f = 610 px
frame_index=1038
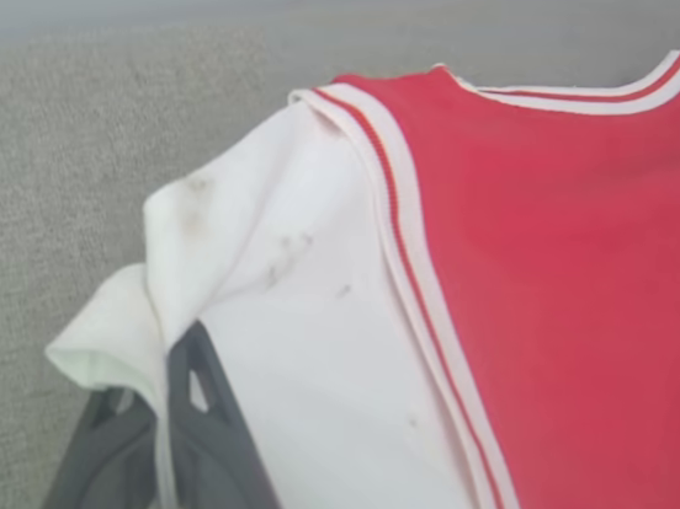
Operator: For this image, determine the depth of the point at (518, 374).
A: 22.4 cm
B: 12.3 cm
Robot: A
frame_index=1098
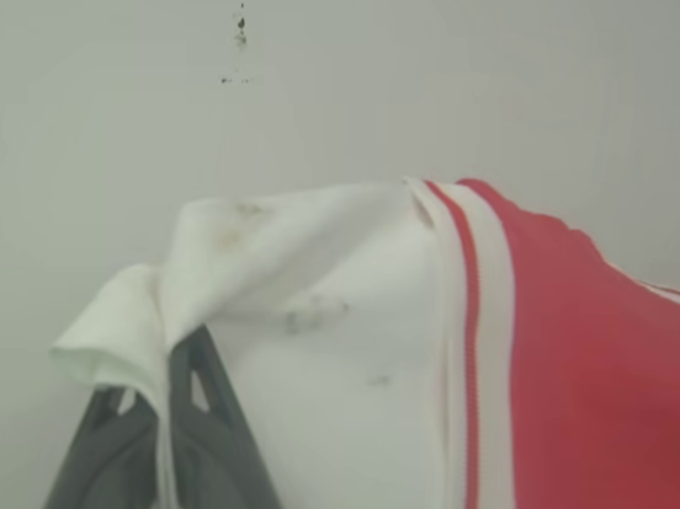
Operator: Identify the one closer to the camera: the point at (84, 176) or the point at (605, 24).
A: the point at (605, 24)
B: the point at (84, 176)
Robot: B
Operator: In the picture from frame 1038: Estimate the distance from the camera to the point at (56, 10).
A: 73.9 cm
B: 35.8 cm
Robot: B
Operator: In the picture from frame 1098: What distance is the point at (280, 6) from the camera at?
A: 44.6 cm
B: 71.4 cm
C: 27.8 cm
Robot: C
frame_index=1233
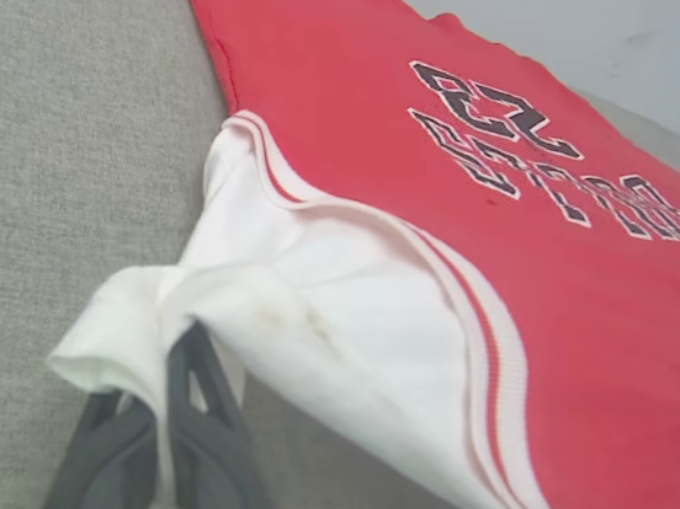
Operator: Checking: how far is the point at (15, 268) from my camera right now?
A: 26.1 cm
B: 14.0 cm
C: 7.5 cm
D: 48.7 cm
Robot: B
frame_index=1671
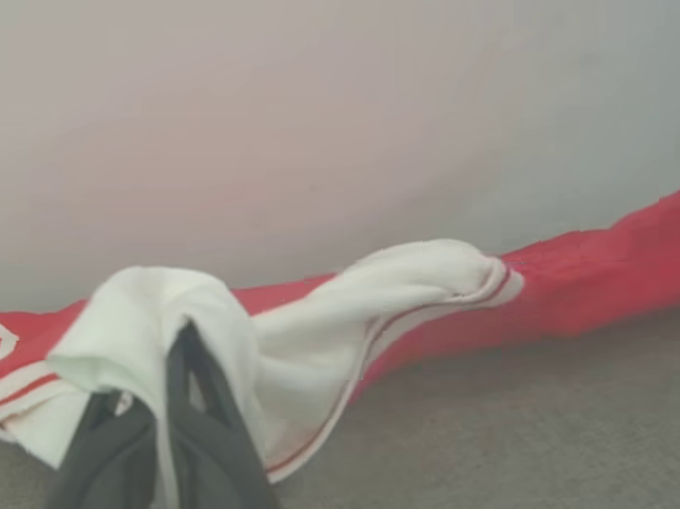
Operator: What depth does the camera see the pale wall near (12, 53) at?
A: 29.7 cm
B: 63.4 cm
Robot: A
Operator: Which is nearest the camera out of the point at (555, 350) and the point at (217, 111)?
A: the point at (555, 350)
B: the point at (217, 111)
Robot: A
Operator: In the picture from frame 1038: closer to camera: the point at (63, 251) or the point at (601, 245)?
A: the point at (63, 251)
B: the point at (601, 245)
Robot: A
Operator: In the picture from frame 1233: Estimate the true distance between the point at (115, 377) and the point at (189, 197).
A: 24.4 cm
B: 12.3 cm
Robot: B
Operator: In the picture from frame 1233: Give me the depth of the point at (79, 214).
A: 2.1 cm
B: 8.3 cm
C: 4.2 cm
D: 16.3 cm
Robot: D
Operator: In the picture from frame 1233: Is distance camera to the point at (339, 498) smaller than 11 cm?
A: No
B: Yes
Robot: A
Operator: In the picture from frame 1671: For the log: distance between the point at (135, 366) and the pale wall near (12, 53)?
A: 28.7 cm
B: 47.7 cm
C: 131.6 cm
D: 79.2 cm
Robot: A
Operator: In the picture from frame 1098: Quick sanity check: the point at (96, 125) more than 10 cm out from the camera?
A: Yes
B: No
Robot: A
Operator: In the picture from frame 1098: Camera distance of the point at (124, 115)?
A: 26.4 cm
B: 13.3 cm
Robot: A
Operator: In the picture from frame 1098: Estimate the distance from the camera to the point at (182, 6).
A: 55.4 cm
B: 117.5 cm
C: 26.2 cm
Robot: C
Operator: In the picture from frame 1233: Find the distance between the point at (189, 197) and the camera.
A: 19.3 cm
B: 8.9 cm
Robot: A
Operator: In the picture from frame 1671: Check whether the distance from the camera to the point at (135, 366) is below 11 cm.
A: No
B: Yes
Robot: B
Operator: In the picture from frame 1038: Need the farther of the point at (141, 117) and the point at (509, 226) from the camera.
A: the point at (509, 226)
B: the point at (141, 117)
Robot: A
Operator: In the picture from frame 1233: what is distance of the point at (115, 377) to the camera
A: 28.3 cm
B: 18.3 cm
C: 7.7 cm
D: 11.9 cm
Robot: C
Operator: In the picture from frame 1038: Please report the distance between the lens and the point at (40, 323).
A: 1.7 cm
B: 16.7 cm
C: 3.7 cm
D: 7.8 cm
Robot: B
